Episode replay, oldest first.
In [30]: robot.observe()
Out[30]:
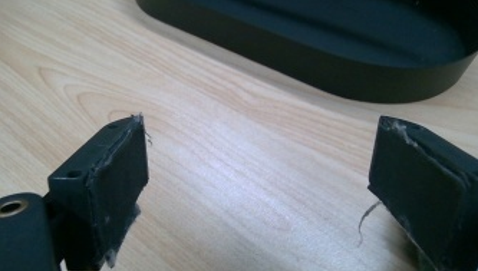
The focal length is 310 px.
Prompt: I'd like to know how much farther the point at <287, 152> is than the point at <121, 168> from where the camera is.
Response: 3.7 inches

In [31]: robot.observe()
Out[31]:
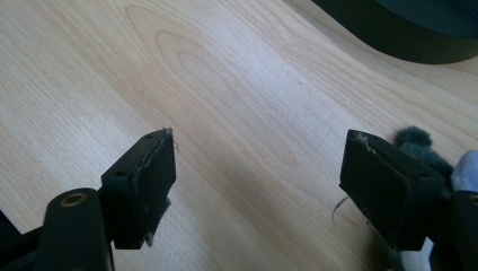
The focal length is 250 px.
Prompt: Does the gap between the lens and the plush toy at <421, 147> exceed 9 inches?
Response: no

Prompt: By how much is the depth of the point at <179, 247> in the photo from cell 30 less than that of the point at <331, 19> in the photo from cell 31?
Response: 1.1 inches

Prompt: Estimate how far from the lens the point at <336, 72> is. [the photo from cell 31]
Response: 6.3 inches

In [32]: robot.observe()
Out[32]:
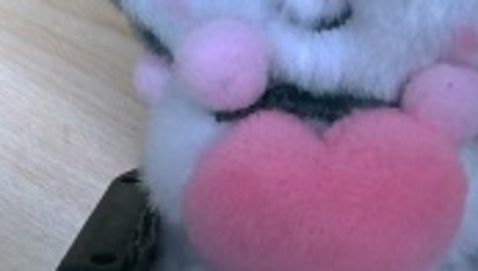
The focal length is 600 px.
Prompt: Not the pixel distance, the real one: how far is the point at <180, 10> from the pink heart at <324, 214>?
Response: 1.0 inches

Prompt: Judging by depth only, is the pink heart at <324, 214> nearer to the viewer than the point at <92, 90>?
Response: yes

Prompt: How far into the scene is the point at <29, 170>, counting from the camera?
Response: 5.4 inches

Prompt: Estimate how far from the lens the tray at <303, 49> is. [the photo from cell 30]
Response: 7.5 inches

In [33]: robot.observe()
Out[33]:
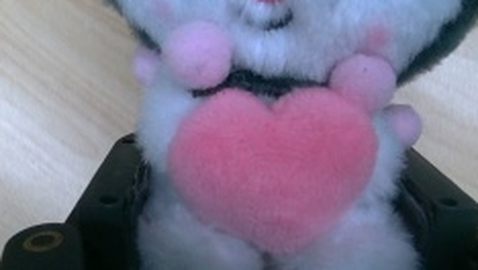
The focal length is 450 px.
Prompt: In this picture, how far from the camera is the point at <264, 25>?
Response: 2.3 inches

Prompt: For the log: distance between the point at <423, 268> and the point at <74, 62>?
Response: 6.2 inches

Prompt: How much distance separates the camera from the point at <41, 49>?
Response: 7.2 inches

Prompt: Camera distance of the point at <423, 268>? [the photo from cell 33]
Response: 2.9 inches

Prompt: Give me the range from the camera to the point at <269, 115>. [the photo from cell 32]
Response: 2.4 inches

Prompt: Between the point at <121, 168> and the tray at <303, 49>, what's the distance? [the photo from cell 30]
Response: 5.7 inches

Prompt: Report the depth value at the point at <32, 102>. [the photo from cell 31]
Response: 6.0 inches

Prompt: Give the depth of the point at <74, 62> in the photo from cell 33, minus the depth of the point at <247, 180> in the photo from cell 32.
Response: 4.9 inches

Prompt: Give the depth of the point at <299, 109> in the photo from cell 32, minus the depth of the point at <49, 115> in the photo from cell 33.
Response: -4.8 inches

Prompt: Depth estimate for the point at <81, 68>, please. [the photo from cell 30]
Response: 8.6 inches

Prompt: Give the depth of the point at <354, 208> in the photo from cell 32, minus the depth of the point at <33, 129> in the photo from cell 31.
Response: -3.6 inches

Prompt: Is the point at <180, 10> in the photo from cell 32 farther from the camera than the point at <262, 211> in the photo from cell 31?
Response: no

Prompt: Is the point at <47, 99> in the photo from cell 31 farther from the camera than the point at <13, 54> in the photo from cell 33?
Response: no

